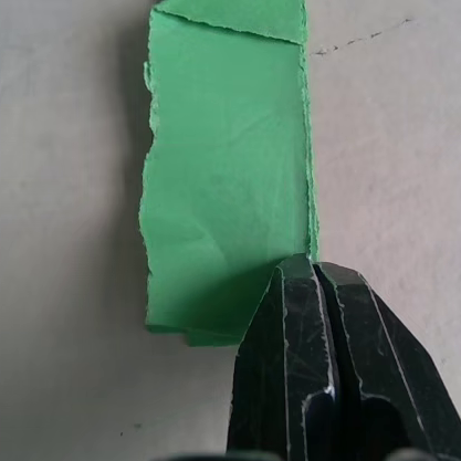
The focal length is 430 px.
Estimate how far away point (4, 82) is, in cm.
10.3
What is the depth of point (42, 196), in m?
0.100
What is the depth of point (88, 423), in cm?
9.4
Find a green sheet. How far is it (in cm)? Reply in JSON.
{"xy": [229, 207], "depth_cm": 10.2}
